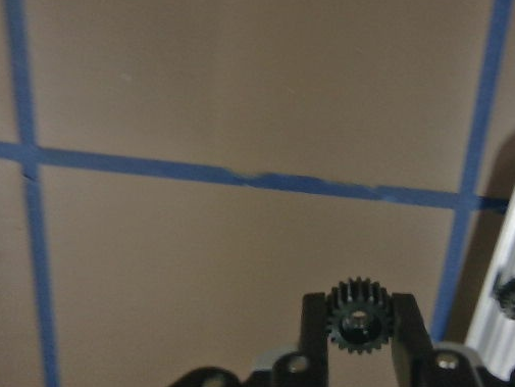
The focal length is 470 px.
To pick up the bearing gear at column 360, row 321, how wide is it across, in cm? Approx. 1.8 cm.
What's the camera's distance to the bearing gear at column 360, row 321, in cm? Approx. 13.8 cm.
